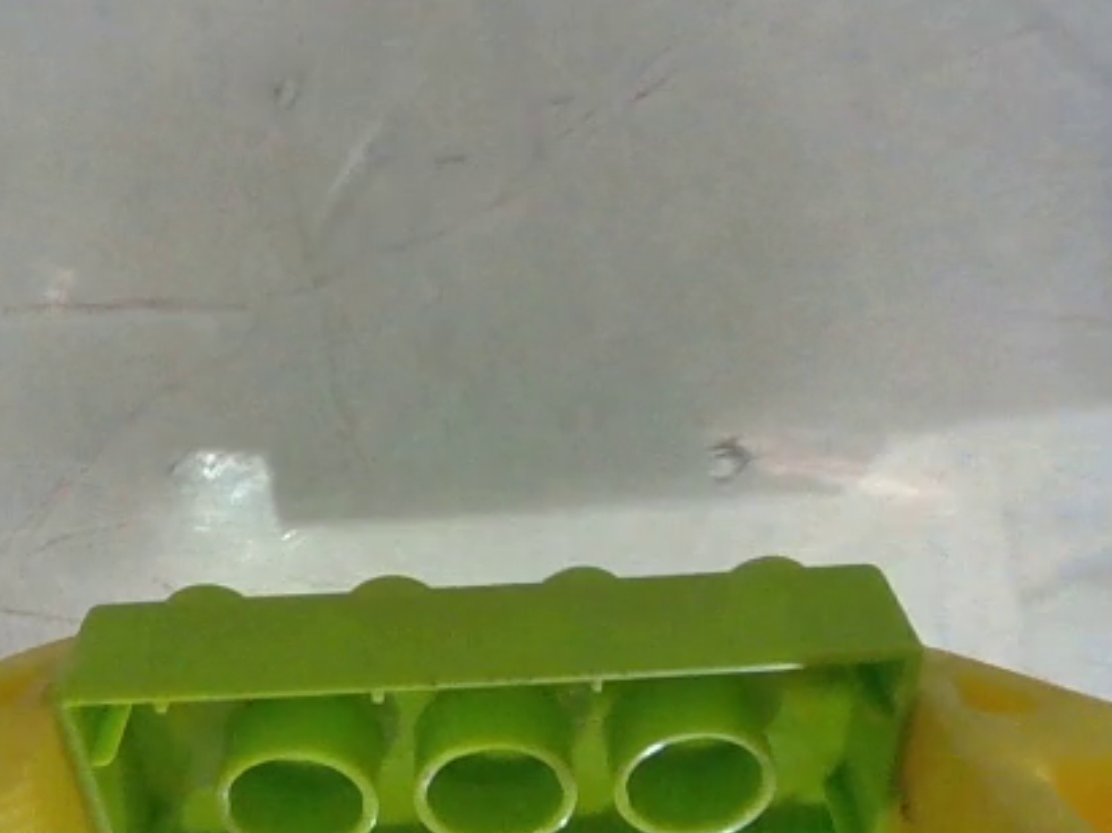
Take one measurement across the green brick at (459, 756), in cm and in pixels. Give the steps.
True size ≈ 6.6 cm
Opposite edges: (82, 775), (900, 735)
Apparent size = sqrt((900 - 82)^2 + (775 - 735)^2) = 819 px
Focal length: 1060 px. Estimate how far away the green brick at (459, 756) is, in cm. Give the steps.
Distance from the camera = focal length * true size / apparent size = 1060 * 6.6 / 819 = 8.5 cm
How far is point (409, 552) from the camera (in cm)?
12.0
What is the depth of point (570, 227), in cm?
10.4
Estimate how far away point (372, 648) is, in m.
0.080
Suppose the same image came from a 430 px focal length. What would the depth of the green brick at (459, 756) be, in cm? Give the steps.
Distance from the camera = focal length * true size / apparent size = 430 * 6.6 / 819 = 3.5 cm
